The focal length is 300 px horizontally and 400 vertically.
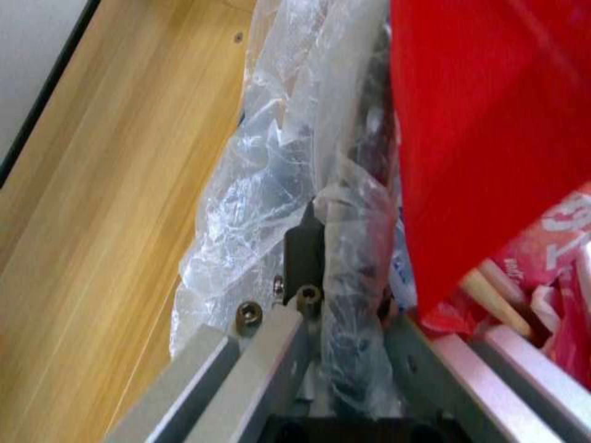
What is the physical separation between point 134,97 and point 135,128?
0.04 metres

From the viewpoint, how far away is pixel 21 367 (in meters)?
0.38

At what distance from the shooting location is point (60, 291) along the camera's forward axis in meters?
0.39

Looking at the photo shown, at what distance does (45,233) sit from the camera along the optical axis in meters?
0.42

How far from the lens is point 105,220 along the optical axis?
1.307ft

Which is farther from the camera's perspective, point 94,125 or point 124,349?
point 94,125

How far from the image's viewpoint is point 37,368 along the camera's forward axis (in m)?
0.37

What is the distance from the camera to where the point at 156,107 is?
42.0 cm

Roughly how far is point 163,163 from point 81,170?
14.2 cm

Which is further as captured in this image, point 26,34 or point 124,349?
point 26,34

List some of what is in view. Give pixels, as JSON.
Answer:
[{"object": "red paper bowl", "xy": [492, 123]}, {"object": "wooden stick", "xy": [492, 295]}]

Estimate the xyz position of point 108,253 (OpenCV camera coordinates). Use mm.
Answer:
(-239, 30, 385)

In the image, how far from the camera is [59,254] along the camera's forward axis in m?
0.41

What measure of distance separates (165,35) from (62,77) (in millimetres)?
199

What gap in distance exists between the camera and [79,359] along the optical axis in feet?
1.19

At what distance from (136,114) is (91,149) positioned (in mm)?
80

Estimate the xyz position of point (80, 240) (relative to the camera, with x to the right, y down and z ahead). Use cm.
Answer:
(-28.8, 1.8, 40.2)

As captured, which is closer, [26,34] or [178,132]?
[178,132]
